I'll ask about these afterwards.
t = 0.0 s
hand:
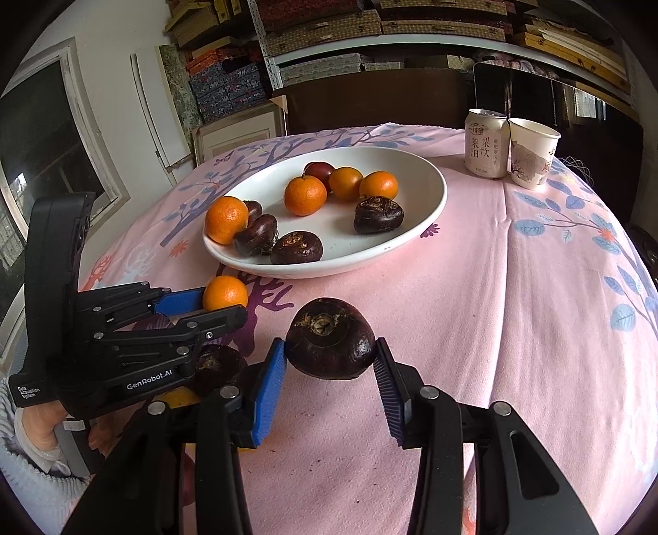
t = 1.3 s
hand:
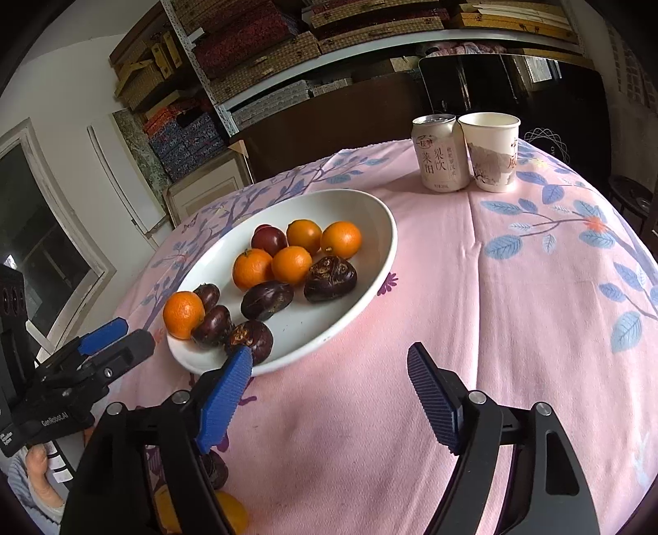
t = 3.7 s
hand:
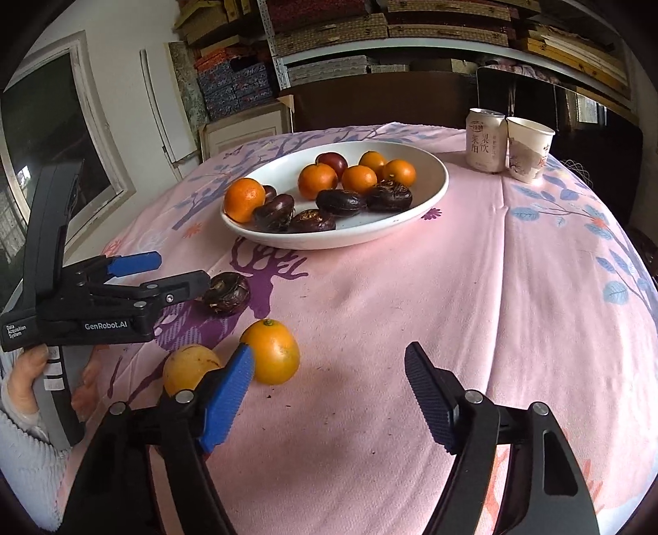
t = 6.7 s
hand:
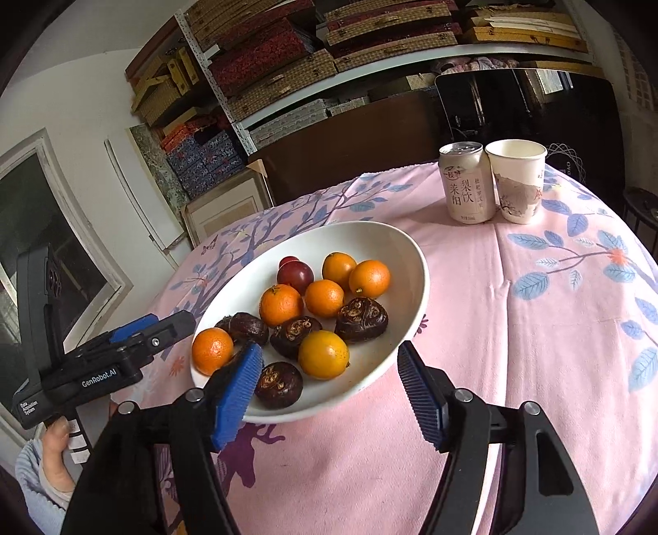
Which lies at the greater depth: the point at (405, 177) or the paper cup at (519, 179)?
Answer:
point at (405, 177)
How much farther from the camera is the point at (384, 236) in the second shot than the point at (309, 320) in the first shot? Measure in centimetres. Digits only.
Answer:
9.1
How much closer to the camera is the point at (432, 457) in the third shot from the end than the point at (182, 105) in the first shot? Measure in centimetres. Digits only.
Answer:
97.0
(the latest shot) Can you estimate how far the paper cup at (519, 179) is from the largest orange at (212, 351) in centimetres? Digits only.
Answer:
34.2
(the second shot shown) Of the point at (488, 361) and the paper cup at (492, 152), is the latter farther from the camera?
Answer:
Yes.
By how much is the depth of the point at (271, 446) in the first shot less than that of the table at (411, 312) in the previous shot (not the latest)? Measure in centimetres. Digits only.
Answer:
4.3
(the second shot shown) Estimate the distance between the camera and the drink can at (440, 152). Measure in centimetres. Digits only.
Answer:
23.8
